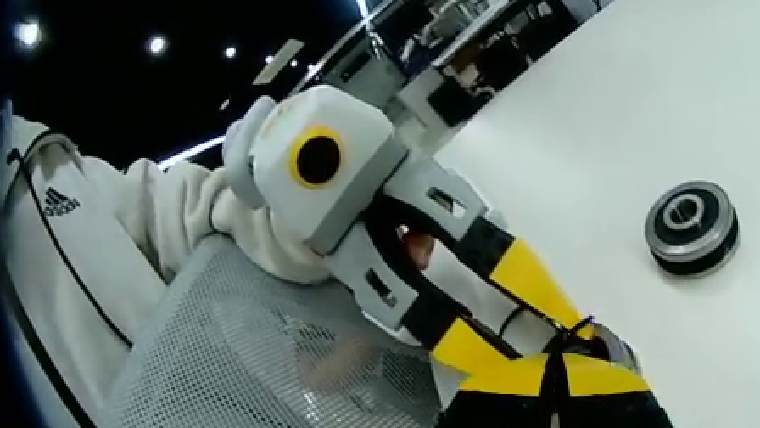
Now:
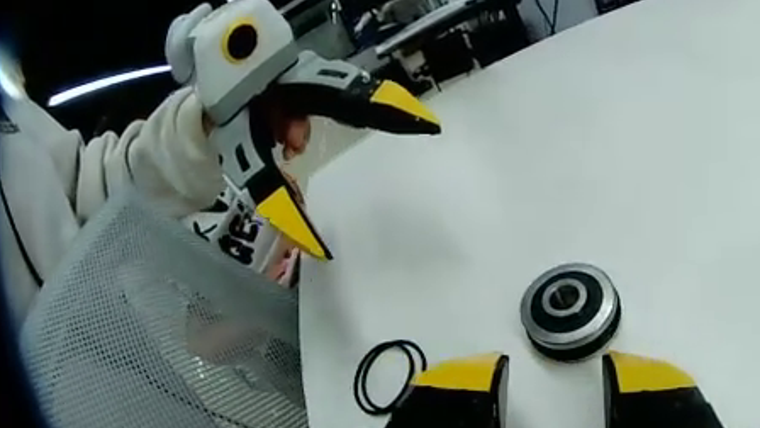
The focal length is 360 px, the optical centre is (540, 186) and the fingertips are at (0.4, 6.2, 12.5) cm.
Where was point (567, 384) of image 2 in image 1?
[695, 297]
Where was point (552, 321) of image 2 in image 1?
[675, 235]
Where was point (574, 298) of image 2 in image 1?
[692, 211]
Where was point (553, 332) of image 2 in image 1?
[678, 244]
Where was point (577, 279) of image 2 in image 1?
[693, 193]
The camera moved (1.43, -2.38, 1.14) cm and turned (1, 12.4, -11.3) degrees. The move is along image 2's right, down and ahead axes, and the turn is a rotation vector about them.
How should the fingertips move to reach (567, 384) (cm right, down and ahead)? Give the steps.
Match in image 1: (695, 297)
Lens distortion: too large to triangulate
Estimated depth: about 13.2 cm
Right of the camera: about 1.1 cm
Down from the camera: about 8.1 cm
From the fingertips = (right, down, depth) - fingertips = (1.1, 8.1, 13.2) - (0.4, 6.2, 12.5) = (0.7, 1.9, 0.7) cm
If I closed now, would that point be between the fingertips? no
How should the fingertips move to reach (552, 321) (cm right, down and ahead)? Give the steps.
Match in image 1: (675, 235)
Lens distortion: small
Corrected for the turn = (675, 235) rotated by (-1, -12.4, 11.3) degrees = (580, 256)
Disparity in y = 256 - 321 = -65 px
Pixels from centre = 256 - 186 = 70 px
Depth = (focal length * move down - pixels from centre * move ahead) / disparity = (360 * (-2.38) - 70 * 1.14) / (-65) = (-856.8 - 79.8) / (-65) = -936.6 / (-65) = 14.4 cm
Right of the camera: about 0.5 cm
Down from the camera: about 5.7 cm
From the fingertips = (right, down, depth) - fingertips = (0.5, 5.7, 14.4) - (0.4, 6.2, 12.5) = (0.1, -0.5, 1.9) cm
If I closed now, would that point be between the fingertips? no
